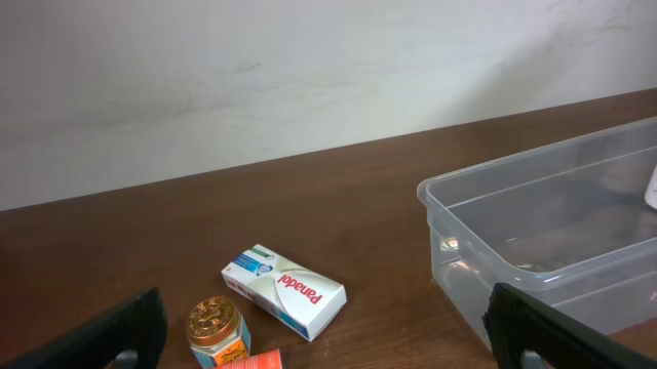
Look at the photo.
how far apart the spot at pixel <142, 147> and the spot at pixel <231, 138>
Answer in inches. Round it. That's roughly 6 in.
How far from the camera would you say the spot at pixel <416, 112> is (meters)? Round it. 0.62 m.
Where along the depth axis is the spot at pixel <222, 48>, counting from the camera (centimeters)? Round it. About 53 cm.
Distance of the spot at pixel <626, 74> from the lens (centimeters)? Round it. Around 65 cm.
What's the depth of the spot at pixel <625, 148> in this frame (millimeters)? Around 333 mm.
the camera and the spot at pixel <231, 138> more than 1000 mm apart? Nope.
